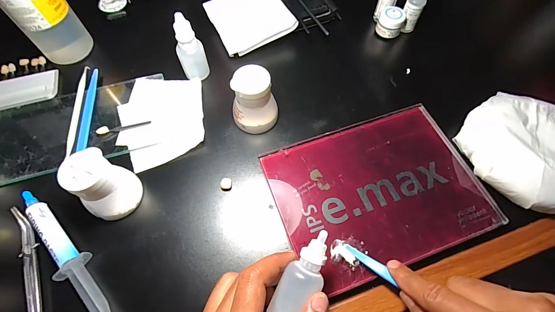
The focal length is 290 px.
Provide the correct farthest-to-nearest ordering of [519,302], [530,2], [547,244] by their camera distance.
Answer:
[530,2] → [547,244] → [519,302]

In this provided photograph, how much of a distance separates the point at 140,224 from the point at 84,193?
0.061 meters

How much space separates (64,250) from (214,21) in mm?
304

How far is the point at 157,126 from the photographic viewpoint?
12.92 inches

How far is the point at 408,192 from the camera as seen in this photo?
28.8 cm

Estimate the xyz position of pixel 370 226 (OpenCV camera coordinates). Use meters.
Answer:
(0.087, 0.065, 0.267)

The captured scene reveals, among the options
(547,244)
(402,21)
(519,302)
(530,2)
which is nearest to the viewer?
(519,302)

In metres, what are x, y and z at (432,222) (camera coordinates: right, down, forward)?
(0.147, 0.063, 0.273)

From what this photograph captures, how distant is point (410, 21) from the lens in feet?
1.253

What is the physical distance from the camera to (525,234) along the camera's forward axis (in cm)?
27.1

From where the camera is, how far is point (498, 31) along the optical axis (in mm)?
570

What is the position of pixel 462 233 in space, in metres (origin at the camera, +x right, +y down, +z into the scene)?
(0.170, 0.071, 0.266)

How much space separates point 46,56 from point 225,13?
0.752 feet

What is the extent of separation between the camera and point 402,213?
27.9 cm

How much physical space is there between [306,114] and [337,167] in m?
0.078

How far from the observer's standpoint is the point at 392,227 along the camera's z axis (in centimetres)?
27.1

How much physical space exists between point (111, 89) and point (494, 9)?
0.709 meters

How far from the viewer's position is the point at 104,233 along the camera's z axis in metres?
0.279

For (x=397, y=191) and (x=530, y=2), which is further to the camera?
(x=530, y=2)

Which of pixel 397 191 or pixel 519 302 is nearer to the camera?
pixel 519 302

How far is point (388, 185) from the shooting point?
29.2 centimetres

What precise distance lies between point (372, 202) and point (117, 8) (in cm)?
40.4

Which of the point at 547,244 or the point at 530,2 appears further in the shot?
the point at 530,2
